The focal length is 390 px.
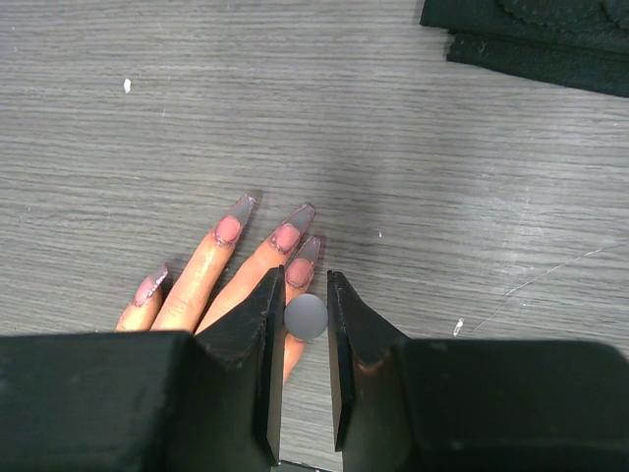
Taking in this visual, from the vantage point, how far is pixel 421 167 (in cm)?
15.7

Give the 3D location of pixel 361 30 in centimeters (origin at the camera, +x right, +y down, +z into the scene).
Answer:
(1.8, -8.0, 14.9)

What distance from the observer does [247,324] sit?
9.0cm

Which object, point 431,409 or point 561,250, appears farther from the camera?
point 561,250

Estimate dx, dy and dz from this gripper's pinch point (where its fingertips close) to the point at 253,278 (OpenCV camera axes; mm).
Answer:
(-24, 1, 16)

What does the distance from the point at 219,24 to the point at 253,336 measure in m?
0.138

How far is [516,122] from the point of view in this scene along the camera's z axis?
0.145m

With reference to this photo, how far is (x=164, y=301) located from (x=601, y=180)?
19.8cm

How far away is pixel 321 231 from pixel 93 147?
12.0cm

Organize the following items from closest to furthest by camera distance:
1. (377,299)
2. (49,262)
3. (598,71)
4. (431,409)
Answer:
(431,409)
(598,71)
(377,299)
(49,262)

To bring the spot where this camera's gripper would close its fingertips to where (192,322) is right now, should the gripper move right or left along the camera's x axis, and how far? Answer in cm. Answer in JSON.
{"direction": "left", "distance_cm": 5.3}

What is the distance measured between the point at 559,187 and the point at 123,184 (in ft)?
0.635

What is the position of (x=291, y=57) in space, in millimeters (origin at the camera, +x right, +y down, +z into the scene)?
(-10, -73, 157)

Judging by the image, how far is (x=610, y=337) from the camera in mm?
157

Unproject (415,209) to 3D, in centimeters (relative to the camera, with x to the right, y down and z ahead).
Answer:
(4.2, -1.1, 16.1)

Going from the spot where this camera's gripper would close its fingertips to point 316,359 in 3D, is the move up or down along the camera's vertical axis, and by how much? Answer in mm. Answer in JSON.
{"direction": "down", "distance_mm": 43}

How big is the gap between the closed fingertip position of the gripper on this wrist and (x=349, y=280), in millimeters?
31

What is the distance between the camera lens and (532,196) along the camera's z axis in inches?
5.92

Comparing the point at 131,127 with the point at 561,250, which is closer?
the point at 561,250

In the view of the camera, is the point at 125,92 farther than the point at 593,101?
Yes

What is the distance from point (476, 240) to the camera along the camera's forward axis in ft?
0.521

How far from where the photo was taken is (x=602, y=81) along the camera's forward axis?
13.4cm

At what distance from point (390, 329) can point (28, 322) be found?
0.233m

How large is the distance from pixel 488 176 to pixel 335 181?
6.2 centimetres

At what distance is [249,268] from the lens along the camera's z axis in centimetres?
16.6

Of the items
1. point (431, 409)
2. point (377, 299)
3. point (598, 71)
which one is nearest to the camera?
point (431, 409)

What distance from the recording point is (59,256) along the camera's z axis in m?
0.208
